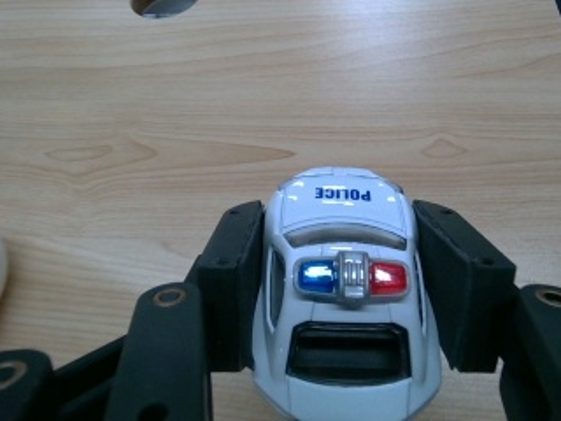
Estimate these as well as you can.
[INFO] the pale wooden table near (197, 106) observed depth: 8.4 inches
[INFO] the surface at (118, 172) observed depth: 7.8 inches
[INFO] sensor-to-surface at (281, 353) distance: 2.8 inches
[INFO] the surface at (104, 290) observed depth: 6.7 inches
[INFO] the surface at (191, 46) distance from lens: 9.4 inches
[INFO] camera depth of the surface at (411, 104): 7.8 inches
